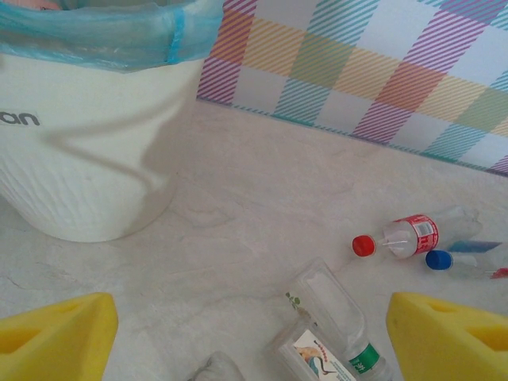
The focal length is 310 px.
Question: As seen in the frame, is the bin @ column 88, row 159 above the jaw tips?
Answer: yes

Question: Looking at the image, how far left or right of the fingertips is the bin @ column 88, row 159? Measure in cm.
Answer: 13.1 to the left

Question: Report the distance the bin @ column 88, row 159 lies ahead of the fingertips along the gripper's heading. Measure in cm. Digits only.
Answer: 16.9

